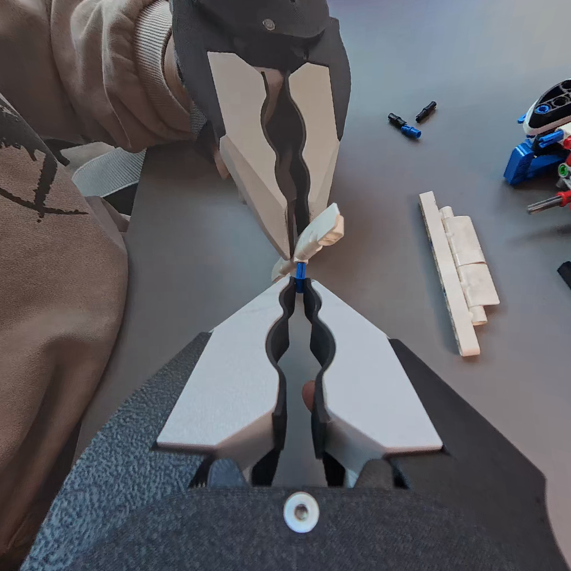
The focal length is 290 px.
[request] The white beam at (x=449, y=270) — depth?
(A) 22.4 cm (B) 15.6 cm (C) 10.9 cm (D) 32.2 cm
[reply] B
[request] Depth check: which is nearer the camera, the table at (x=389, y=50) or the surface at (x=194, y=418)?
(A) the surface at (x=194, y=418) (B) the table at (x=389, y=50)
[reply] A
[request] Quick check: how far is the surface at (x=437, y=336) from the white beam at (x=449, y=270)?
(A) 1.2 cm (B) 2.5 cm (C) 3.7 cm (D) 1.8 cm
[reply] C
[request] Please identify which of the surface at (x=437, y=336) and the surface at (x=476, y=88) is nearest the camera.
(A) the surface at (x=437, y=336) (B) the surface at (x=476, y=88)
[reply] A
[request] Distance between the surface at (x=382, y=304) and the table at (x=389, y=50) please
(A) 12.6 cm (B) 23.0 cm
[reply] B
